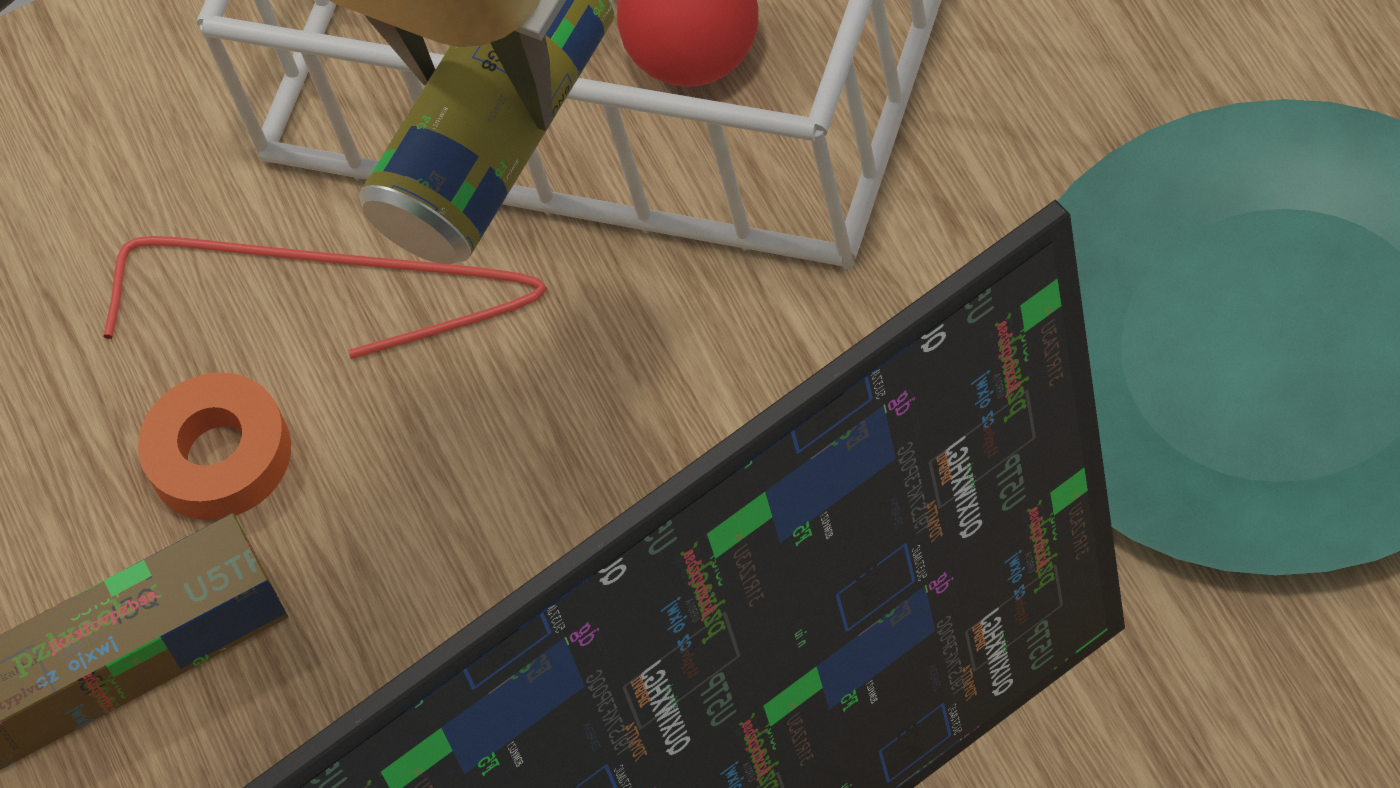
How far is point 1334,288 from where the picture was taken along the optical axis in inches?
69.84

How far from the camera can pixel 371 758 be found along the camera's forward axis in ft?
4.115

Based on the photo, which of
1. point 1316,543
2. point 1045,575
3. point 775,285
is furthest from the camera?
point 775,285

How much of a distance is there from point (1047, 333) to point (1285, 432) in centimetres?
42.5

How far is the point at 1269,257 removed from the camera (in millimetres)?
1788

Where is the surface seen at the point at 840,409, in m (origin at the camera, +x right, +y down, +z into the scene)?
(0.048, 0.005, 1.288)

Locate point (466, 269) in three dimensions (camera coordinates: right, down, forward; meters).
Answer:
(-0.114, -0.061, 1.855)

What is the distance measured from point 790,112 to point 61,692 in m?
0.458

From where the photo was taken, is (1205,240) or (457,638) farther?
(1205,240)

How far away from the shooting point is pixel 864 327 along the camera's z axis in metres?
1.808

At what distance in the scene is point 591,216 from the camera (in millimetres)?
1854

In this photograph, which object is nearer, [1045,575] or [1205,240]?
[1045,575]

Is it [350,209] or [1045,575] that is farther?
[350,209]

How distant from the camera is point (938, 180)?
6.047 ft

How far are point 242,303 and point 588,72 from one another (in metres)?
0.210

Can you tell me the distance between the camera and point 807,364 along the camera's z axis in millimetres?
1803

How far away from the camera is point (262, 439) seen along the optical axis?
1807mm

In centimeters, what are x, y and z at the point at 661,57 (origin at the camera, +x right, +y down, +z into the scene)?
(-1.9, -16.4, 185.3)

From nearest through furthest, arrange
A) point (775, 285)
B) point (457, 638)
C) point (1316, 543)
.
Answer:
point (457, 638)
point (1316, 543)
point (775, 285)

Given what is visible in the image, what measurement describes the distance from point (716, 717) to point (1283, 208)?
1.750 feet

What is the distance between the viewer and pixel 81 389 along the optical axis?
1.860 meters

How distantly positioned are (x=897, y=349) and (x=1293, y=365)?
516mm

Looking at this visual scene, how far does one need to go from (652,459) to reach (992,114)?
9.66 inches
